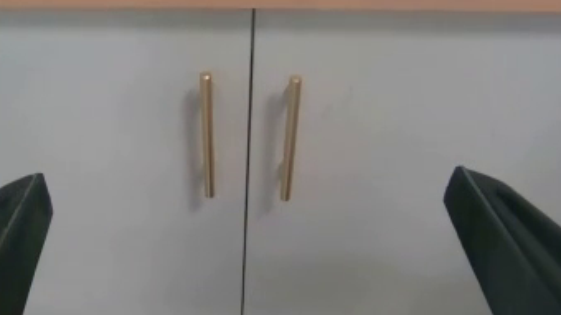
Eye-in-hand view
* **shallower of pixel column 207, row 289 and pixel column 32, row 5:** Pixel column 32, row 5
* **the cabinet doors at column 246, row 239 depth value:** 64.0 cm
* **estimated depth of pixel column 134, row 116:** 52.4 cm
* **farther of pixel column 494, row 119 and pixel column 297, row 254:** Pixel column 297, row 254
* **pixel column 207, row 23 camera range:** 47.3 cm
* **measured depth of pixel column 93, row 32:** 46.9 cm
